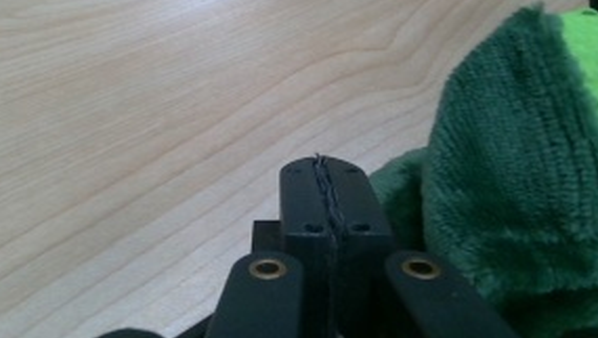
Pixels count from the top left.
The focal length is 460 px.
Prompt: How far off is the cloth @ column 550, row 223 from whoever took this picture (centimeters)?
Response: approximately 8.7cm

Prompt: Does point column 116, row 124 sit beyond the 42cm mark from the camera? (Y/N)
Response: N

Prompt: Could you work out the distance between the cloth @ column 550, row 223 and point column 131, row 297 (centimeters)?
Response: approximately 12.4cm

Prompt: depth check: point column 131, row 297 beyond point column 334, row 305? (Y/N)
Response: Y

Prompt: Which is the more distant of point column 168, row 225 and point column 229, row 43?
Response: point column 229, row 43

